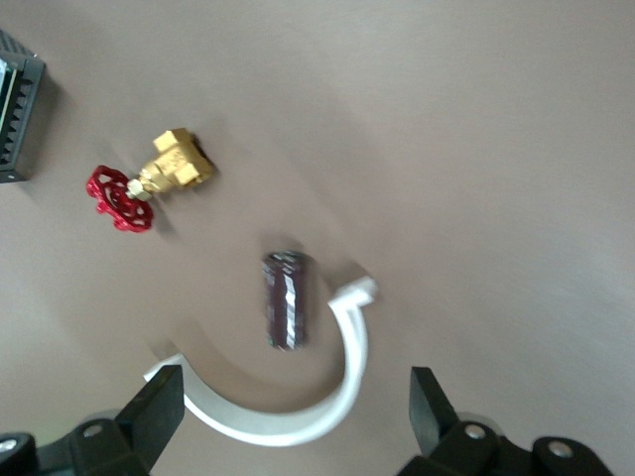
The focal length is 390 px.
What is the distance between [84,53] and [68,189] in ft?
0.343

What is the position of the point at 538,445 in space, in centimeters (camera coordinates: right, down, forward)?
(5.5, 5.2, 9.7)

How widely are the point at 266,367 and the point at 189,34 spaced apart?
0.243 m

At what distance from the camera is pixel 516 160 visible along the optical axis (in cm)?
21.8

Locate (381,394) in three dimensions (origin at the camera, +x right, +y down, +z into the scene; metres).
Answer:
(0.045, 0.112, 0.282)

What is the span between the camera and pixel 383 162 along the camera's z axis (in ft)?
0.779

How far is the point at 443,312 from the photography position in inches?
9.98

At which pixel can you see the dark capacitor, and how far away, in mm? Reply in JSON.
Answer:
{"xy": [284, 299], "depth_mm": 254}

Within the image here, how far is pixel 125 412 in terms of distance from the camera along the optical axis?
0.382 feet

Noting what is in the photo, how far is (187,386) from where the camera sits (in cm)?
30.6

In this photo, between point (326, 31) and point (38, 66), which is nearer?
point (326, 31)

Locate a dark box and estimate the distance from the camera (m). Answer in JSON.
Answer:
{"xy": [15, 119], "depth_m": 0.274}

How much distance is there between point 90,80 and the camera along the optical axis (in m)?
0.273

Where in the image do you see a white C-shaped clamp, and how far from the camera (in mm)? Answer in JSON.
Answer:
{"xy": [340, 405], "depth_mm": 264}

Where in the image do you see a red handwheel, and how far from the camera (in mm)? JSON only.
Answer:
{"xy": [131, 210], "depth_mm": 261}

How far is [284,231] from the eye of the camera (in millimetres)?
267

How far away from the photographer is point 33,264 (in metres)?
0.336

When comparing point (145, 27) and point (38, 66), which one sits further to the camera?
point (38, 66)

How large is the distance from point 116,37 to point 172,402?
245 millimetres

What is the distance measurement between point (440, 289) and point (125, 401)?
0.302 meters

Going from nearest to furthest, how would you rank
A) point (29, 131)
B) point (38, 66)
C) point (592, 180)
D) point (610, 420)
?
point (592, 180), point (610, 420), point (38, 66), point (29, 131)
